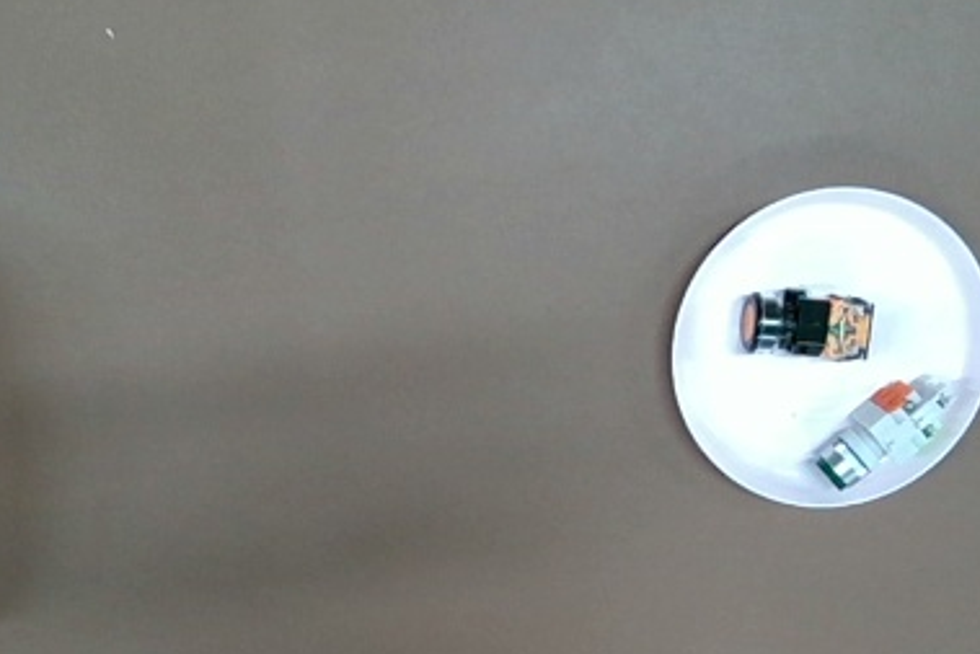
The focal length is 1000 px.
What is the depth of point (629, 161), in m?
0.57
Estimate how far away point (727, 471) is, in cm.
59.4
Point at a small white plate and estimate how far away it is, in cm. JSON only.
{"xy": [758, 412], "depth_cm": 59.6}
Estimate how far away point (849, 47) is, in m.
0.55
